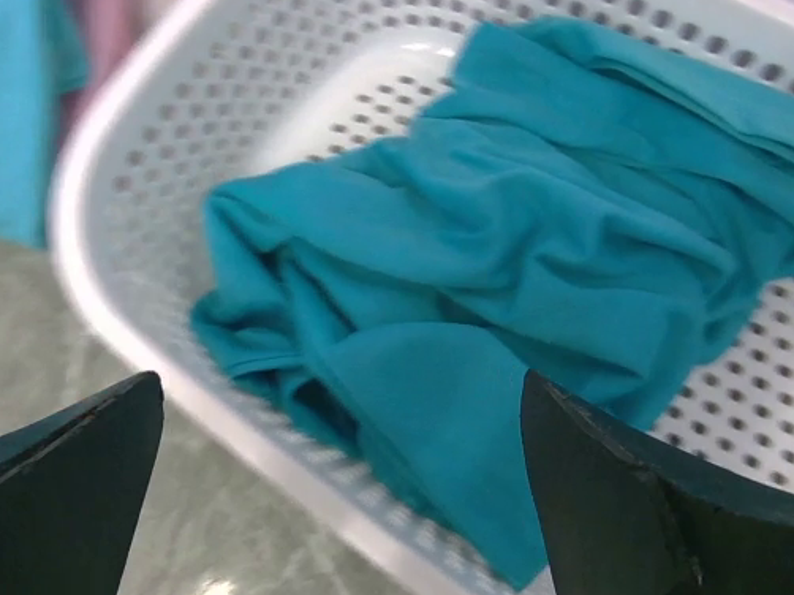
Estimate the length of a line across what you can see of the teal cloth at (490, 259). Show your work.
Real size ≈ 20.8 cm
Edges: (322, 439), (681, 57)
Size in the image = √((681 − 322)² + (439 − 57)²) = 524 px
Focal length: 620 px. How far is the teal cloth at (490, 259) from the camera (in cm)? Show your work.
Depth = focal length × real size ÷ size in the image = 620 × 20.8 ÷ 524 = 24.6 cm
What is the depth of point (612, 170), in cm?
26.5
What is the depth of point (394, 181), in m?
0.267
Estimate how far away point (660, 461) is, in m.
0.093
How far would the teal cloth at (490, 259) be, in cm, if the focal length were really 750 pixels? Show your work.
Depth = focal length × real size ÷ size in the image = 750 × 20.8 ÷ 524 = 29.8 cm
